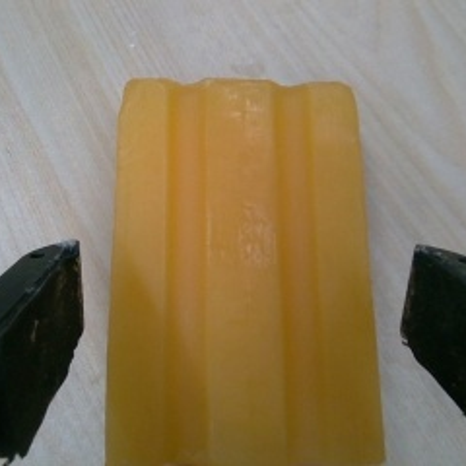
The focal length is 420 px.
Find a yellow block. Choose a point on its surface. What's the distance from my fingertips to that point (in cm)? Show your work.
Where the fingertips would meet: pixel (234, 257), depth ≈ 11.2 cm
Yellow block: pixel (247, 282), depth ≈ 11.3 cm
Forward = object depth - fingertip depth = 11.3 - 11.2 = 0.1 cm
Right of the fingertips ≈ 0.4 cm
Down from the fingertips ≈ 0.7 cm
Total distance = √(forward² + right² + down²) = √(0.1² + 0.4² + 0.7²) = 0.8 cm
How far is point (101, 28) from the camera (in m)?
0.16
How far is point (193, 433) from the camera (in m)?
0.10
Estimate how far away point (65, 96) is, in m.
0.15
